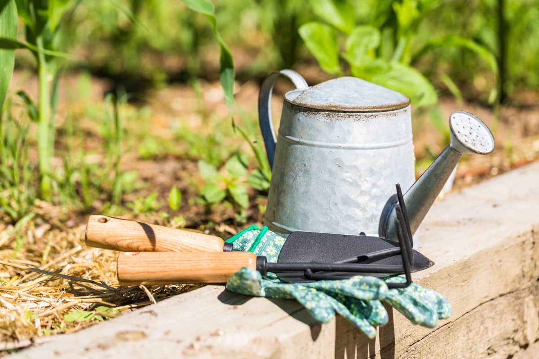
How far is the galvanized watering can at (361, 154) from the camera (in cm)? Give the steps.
Edge pixels: (263, 142), (495, 144)
True size ≈ 21.9 cm
Size in the image = √((495 - 263)² + (144 - 142)²) = 232 px
Focal length ≈ 1870 px
Depth = focal length × true size / size in the image = 1870 × 21.9 / 232 = 176.5 cm
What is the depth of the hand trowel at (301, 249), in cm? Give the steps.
Edge pixels: (85, 242), (406, 210)
True size ≈ 29.8 cm
Size in the image = √((406 - 85)² + (242 - 210)²) = 323 px
Depth = focal length × true size / size in the image = 1870 × 29.8 / 323 = 172.5 cm
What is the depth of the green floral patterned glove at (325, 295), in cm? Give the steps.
Edge pixels: (226, 240), (447, 317)
True size ≈ 21.3 cm
Size in the image = √((447 - 226)² + (317 - 240)²) = 234 px
Depth = focal length × true size / size in the image = 1870 × 21.3 / 234 = 170.2 cm
